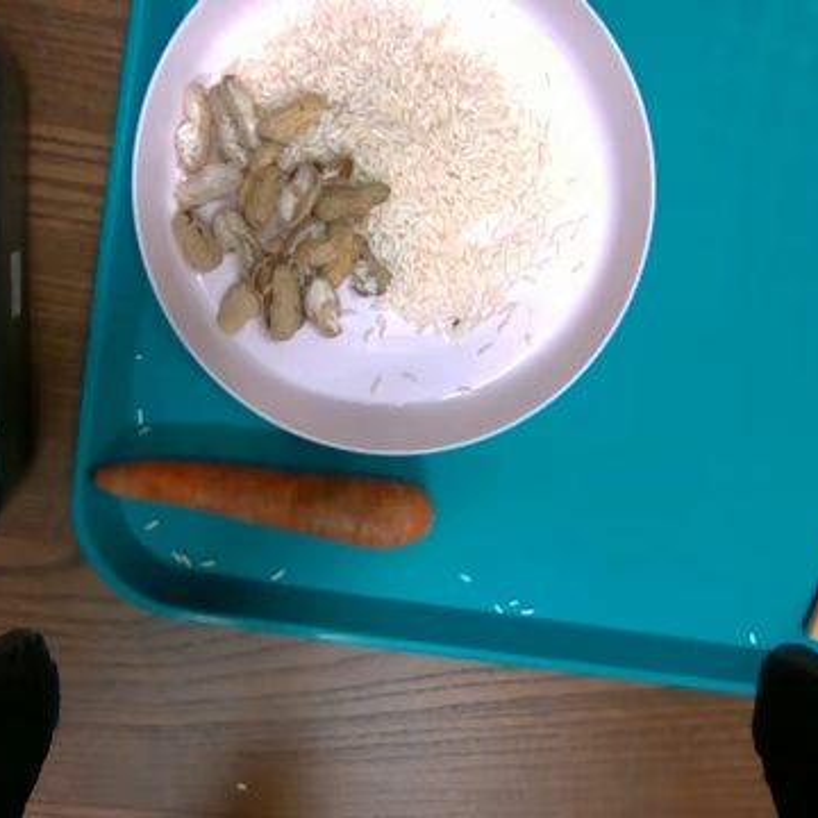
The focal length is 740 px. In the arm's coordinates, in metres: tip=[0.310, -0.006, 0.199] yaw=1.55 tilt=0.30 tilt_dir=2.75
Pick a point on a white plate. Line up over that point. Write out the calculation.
White plate: at (410, 394)
Going straight down, the gripper lands at: (352, 410)
Gap right in the picture ≈ 0.023 m
Gap up in the picture ≈ 0.005 m
Picture right, in the arm's axes = (cos(yaw), sin(yaw)) = (cos(1.55), sin(1.55)) = (0.021, 1.000)
Picture up, in the arm's axes = (-sin(yaw), cos(yaw)) = (-1.000, 0.021)
Move = gap right × picture right + gap up × picture up = 0.023 × (0.021, 1.000) + 0.005 × (-1.000, 0.021) = (-0.005, 0.023) m
Target = tip + move = (0.310, -0.006) + (-0.005, 0.023) = (0.305, 0.017) m
Length of the move = √((-0.005)² + 0.023²) = 0.024 m
Lined up before moving (within 0.02 m)? 0.024 ≥ 0.02, so no
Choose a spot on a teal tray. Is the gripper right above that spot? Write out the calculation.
Teal tray: at (641, 519)
Going straight down, the gripper lands at: (352, 410)
Gap right in the picture ≈ 0.125 m
Gap up in the picture ≈ -0.050 m
Picture right, in the arm's axes = (cos(yaw), sin(yaw)) = (cos(1.55), sin(1.55)) = (0.021, 1.000)
Picture up, in the arm's axes = (-sin(yaw), cos(yaw)) = (-1.000, 0.021)
Move = gap right × picture right + gap up × picture up = 0.125 × (0.021, 1.000) + (-0.050) × (-1.000, 0.021) = (0.053, 0.124) m
Target = tip + move = (0.310, -0.006) + (0.053, 0.124) = (0.363, 0.118) m
Length of the move = √(0.053² + 0.124²) = 0.135 m
Lined up (within 0.02 m)? 0.135 ≥ 0.02, so no
